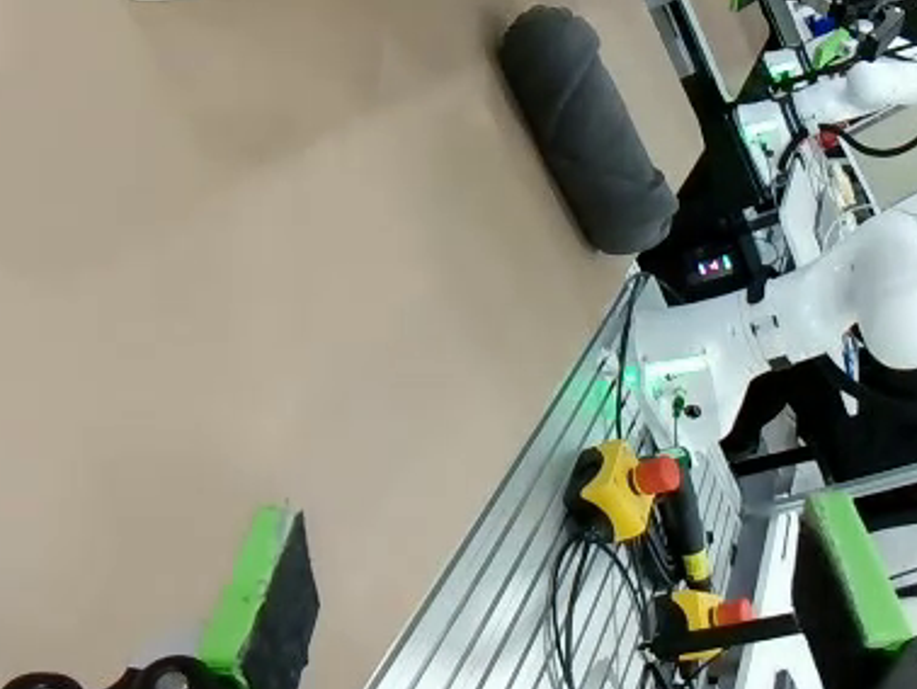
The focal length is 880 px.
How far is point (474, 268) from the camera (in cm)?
56.2
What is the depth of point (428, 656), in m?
0.616
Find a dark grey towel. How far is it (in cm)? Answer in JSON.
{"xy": [622, 202], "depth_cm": 69.2}
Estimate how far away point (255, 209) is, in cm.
40.5
